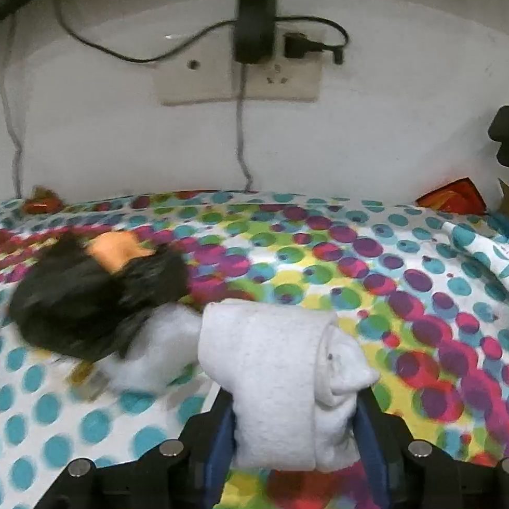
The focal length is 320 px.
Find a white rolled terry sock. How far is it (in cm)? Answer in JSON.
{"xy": [280, 385], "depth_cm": 9.3}
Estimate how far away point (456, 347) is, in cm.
21.3
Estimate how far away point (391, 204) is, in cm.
35.5
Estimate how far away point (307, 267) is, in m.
0.270
